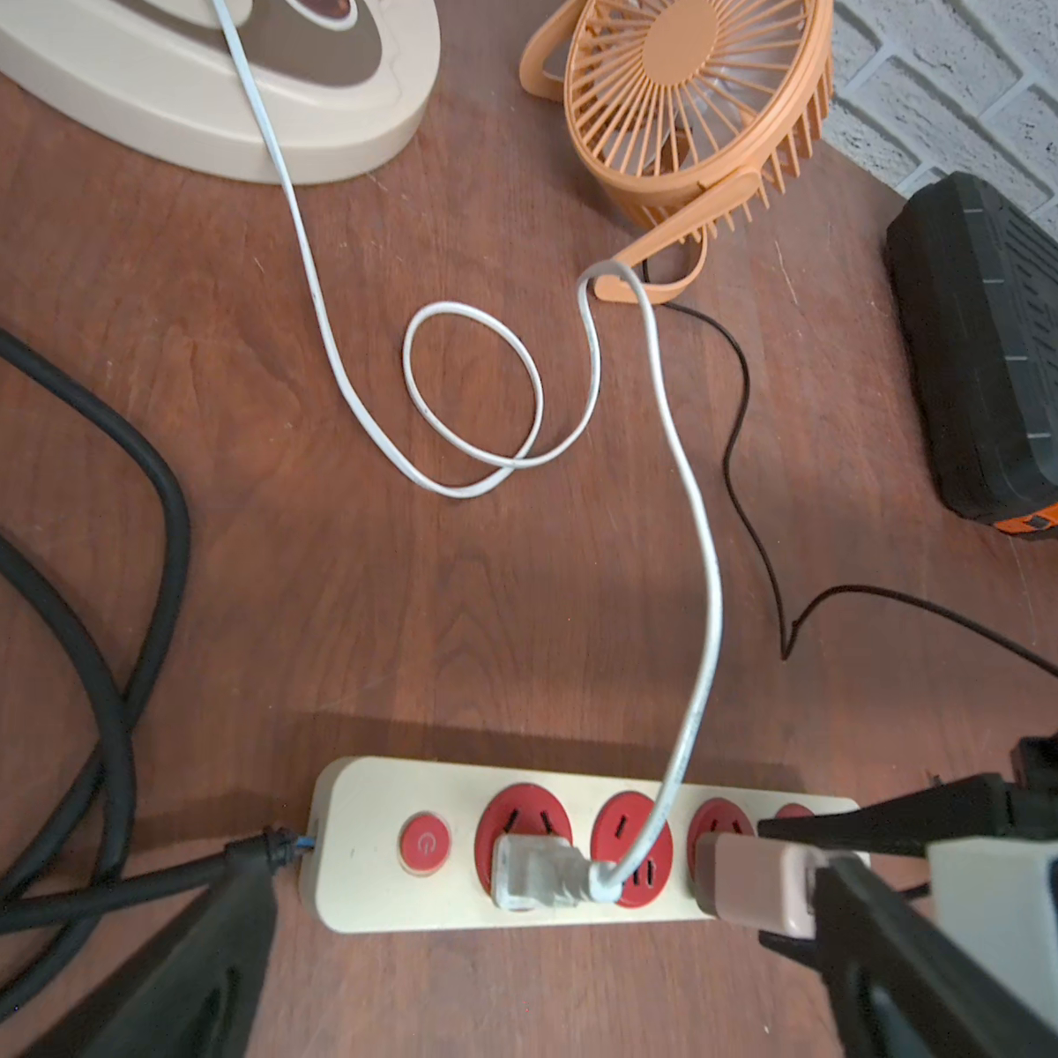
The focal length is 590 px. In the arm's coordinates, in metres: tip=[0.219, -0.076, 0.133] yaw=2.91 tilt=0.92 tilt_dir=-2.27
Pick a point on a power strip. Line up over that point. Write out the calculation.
Power strip: pixel (393, 809)
Where the gripper would land: (383, 822)
Gap right in the picture ≈ 0.003 m
Gap up in the picture ≈ 0.004 m
Picture right, in the arm's axes = (cos(yaw), sin(yaw)) = (cos(2.91), sin(2.91)) = (-0.973, 0.230)
Picture up, in the arm's axes = (-sin(yaw), cos(yaw)) = (-0.230, -0.973)
Move = gap right · picture right + gap up · picture up = 0.003 · (-0.973, 0.230) + 0.004 · (-0.230, -0.973) = (-0.004, -0.003) m
Target = tip + move = (0.219, -0.076) + (-0.004, -0.003) = (0.215, -0.079) m
Length of the move = √((-0.004)² + (-0.003)²) = 0.005 m
Already lined up (within 0.02 m)? 0.005 < 0.02, so yes
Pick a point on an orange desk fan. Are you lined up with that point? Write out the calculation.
Orange desk fan: pixel (693, 93)
Where the gripper would land: (383, 822)
Gap right in the picture ≈ 0.109 m
Gap up in the picture ≈ 0.294 m
Picture right, in the arm's axes = (cos(yaw), sin(yaw)) = (cos(2.91), sin(2.91)) = (-0.973, 0.230)
Picture up, in the arm's axes = (-sin(yaw), cos(yaw)) = (-0.230, -0.973)
Move = gap right · picture right + gap up · picture up = 0.109 · (-0.973, 0.230) + 0.294 · (-0.230, -0.973) = (-0.174, -0.261) m
Target = tip + move = (0.219, -0.076) + (-0.174, -0.261) = (0.045, -0.337) m
Length of the move = √((-0.174)² + (-0.261)²) = 0.314 m
Lined up (within 0.02 m)? 0.314 ≥ 0.02, so no
